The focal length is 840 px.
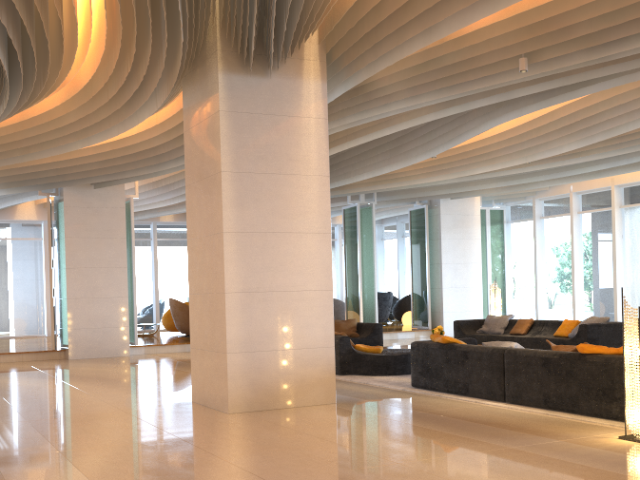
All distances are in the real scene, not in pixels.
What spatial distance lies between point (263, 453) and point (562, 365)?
3.14m

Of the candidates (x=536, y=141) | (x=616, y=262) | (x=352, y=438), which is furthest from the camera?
(x=616, y=262)

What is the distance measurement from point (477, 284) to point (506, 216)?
8.06 feet

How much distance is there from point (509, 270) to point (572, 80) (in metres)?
13.9

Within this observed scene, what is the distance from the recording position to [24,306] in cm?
2422

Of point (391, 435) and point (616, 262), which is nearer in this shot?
point (391, 435)

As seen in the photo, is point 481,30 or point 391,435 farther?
point 481,30

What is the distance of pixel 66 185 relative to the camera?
17.2 m

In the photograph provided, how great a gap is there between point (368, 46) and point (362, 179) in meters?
8.74

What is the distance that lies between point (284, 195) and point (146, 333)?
644 inches

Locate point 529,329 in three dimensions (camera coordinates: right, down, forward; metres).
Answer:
(3.93, 1.68, 15.68)

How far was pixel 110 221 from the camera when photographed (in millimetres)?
17813

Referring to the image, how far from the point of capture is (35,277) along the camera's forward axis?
24.4 m

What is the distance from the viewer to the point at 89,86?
36.8 ft

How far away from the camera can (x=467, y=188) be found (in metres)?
19.8

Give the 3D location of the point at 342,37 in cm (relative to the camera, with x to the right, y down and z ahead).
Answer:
(24, -213, 906)

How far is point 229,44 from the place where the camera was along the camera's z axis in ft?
29.3

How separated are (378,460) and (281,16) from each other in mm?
4323

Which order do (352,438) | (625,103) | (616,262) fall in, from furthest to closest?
(616,262) > (625,103) > (352,438)

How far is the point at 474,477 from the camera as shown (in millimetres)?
5328

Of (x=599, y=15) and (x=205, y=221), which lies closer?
(x=599, y=15)

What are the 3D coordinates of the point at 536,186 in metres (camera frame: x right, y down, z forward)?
(4.97, -1.21, 19.33)

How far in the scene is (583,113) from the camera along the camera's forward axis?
1285 centimetres
